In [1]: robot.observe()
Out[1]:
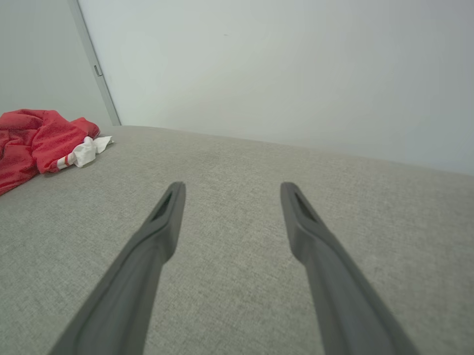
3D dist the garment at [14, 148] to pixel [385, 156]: 631 millimeters
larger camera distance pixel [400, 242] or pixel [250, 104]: Pixel [250, 104]
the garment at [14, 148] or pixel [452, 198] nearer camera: Pixel [452, 198]
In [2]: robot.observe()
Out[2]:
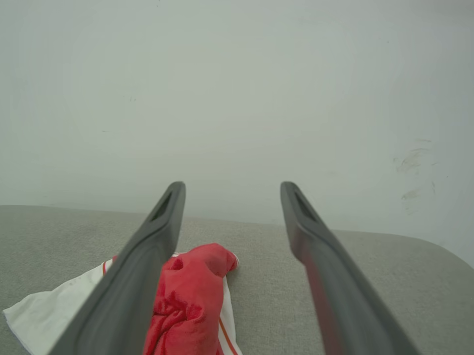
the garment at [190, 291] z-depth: 204 millimeters
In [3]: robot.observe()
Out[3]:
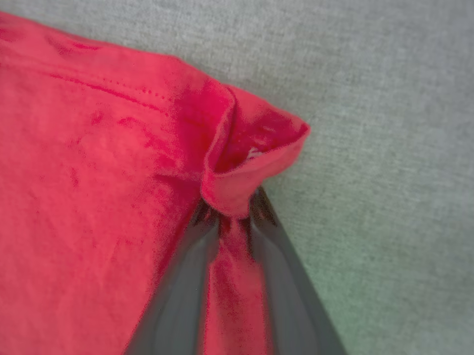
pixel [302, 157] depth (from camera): 82 millimeters
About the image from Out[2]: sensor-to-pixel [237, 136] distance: 645 millimeters
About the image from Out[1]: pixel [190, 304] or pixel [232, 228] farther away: Pixel [232, 228]
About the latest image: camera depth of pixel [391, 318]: 94 millimeters
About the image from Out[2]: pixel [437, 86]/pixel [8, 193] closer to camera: Pixel [437, 86]
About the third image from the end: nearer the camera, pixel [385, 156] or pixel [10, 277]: Pixel [10, 277]
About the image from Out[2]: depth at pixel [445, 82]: 547 millimeters
